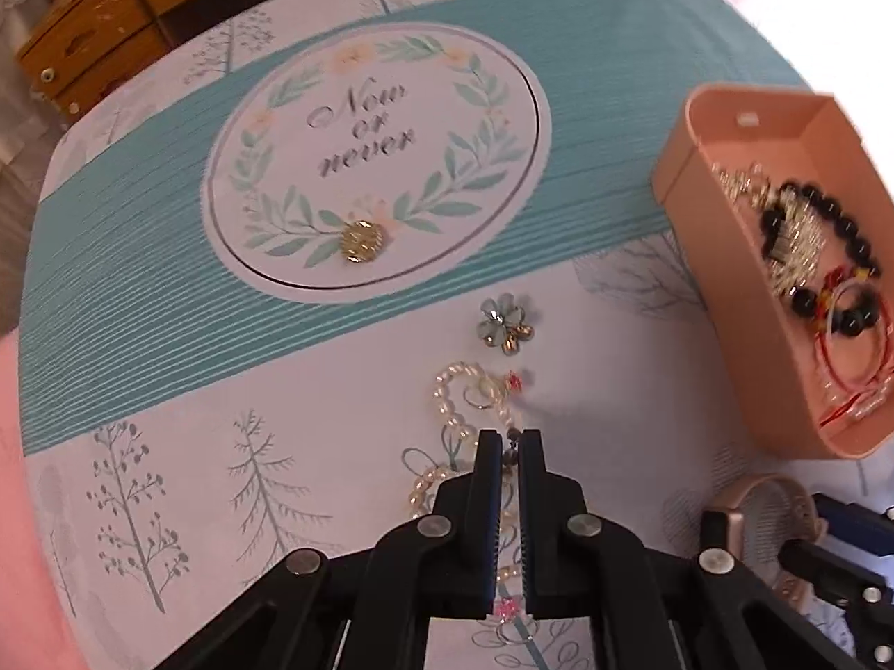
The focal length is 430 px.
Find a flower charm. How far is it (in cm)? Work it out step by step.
Pixel: (505, 325)
Endpoints: (484, 301), (518, 343)
Apparent size = sqrt((518 - 484)^2 + (343 - 301)^2) = 54 px
Physical size: about 2.3 cm
Distance from the camera = focal length * physical size / apparent size = 430 * 2.3 / 54 = 18.3 cm
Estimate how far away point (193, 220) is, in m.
0.183
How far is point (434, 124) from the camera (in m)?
0.201
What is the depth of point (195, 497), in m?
0.144
